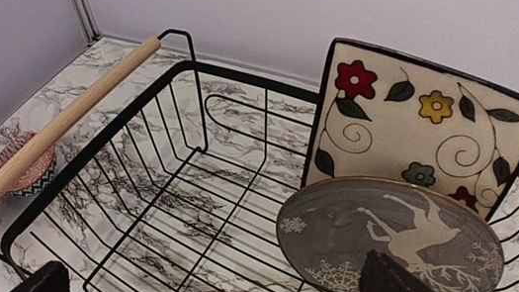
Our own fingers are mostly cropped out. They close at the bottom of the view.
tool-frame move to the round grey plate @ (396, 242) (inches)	right: 6.2, down: 4.7, forward: 4.3
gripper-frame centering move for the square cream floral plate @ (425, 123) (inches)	right: 7.8, down: 1.6
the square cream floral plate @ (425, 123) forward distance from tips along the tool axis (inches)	6.9
